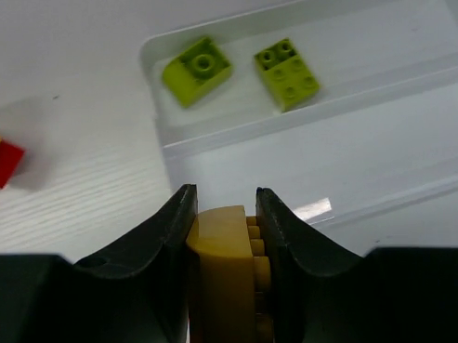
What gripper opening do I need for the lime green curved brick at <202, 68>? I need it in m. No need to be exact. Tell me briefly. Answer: About 0.05 meters, judging by the image.
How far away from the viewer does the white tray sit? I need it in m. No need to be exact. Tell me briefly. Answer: Around 0.28 meters.
